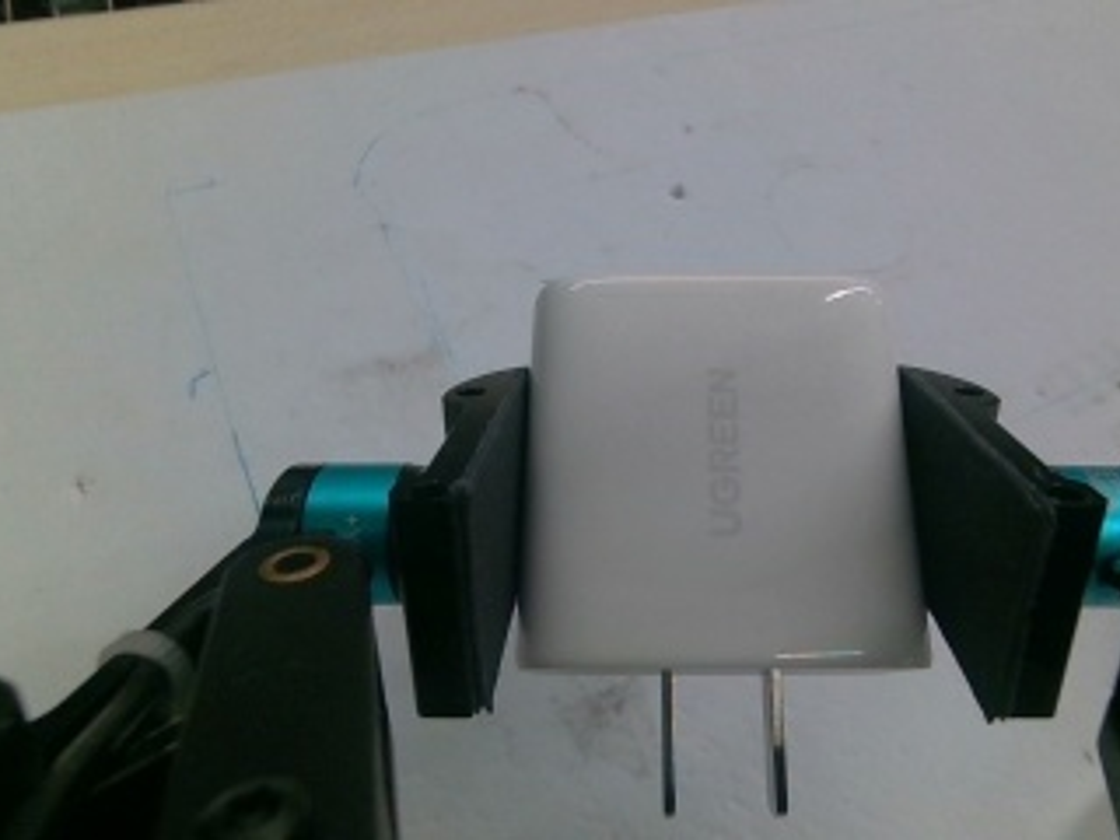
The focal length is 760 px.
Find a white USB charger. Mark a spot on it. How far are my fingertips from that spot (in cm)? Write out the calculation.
Where the fingertips would meet: at (713, 462), depth ≈ 11.2 cm
White USB charger: at (722, 547), depth ≈ 9.7 cm
Ahead = object depth − fingertip depth = 9.7 − 11.2 = -1.5 cm
Right of the fingertips ≈ 0.0 cm
Down from the fingertips ≈ 1.0 cm
Total distance = √(ahead² + right² + down²) = √((-1.5)² + 0.0² + 1.0²) = 1.8 cm
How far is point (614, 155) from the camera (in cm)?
25.6
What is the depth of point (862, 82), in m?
0.303
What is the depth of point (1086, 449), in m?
0.216
